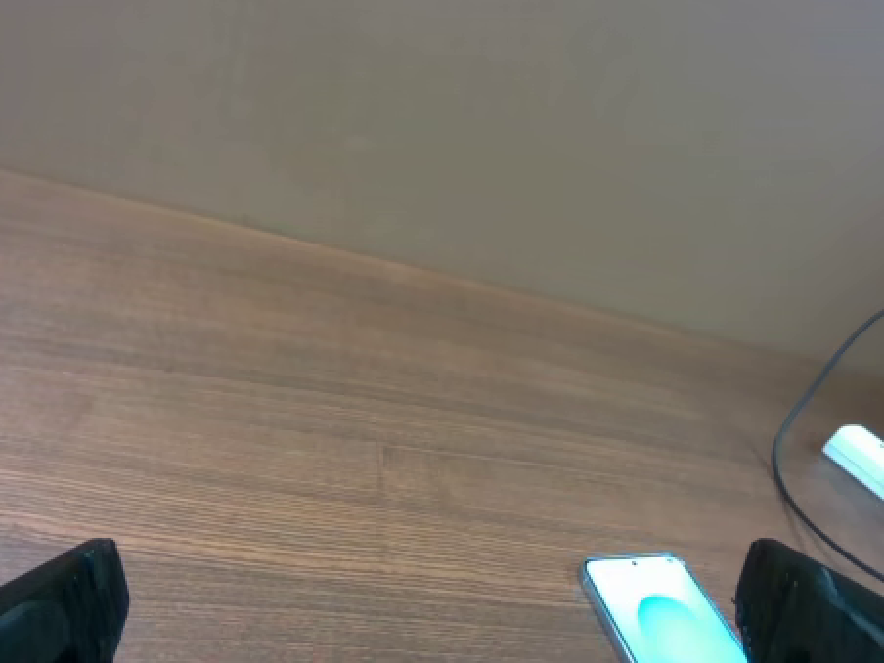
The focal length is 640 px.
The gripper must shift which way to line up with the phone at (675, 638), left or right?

Right.

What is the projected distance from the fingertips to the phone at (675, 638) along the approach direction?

Approximately 5.9in.

